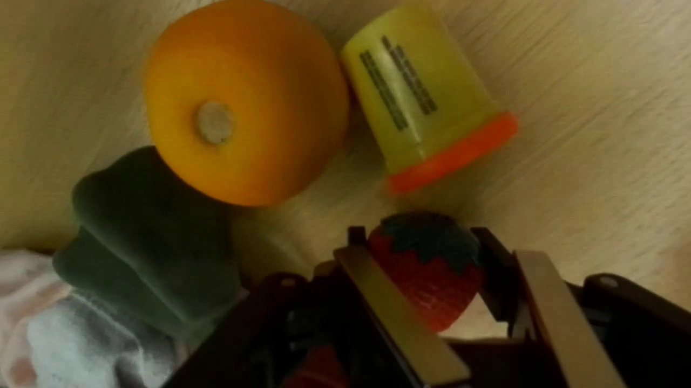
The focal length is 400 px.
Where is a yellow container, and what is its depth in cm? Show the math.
Position in the image: (440, 123)
Edges: (367, 120), (469, 64)
Size in pixels = √((469 − 367)² + (120 − 64)²) = 116 px
True size ≈ 3.8 cm
Distance = focal length × true size ÷ size in pixels = 400 × 3.8 ÷ 116 = 13.1 cm
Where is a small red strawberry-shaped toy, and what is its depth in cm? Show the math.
Position in the image: (423, 248)
Edges: (396, 214), (469, 302)
Size in pixels = √((469 − 396)² + (302 − 214)²) = 114 px
True size ≈ 4.2 cm
Distance = focal length × true size ÷ size in pixels = 400 × 4.2 ÷ 114 = 14.7 cm
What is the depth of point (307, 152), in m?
0.13
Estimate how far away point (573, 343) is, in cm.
8.5
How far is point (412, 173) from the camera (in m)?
0.13
